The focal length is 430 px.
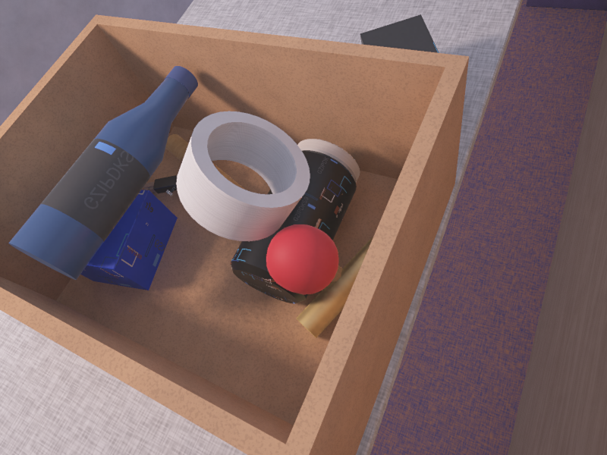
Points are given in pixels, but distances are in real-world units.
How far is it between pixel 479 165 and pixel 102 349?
1141 millimetres

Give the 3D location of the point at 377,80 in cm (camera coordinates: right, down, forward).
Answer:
(6.2, -12.2, 35.7)

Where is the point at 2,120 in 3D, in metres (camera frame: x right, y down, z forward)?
(-0.570, -0.202, 0.812)

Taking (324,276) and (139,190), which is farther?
(139,190)

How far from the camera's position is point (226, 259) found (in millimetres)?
482

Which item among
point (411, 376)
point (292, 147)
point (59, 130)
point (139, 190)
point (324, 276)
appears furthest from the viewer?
point (411, 376)

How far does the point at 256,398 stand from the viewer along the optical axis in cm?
40.2

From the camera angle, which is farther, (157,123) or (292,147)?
(157,123)

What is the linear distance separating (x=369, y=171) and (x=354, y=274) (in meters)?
0.137

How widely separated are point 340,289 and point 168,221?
23.1 cm

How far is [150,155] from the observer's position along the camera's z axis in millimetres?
403

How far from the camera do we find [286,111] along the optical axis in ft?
1.491

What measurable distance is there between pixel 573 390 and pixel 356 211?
37.9cm

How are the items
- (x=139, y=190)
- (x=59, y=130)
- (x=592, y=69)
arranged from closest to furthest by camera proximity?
1. (x=139, y=190)
2. (x=59, y=130)
3. (x=592, y=69)

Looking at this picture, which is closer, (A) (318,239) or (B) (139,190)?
(A) (318,239)

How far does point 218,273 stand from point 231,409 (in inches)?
8.89

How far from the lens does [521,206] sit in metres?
1.113

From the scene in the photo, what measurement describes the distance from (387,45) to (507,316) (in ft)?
2.506

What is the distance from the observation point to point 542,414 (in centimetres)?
68.1

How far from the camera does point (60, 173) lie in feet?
1.552

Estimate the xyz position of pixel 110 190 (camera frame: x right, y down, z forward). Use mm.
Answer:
(-170, -32, 377)

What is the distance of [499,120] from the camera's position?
4.100ft

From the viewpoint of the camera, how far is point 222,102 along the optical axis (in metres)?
0.494
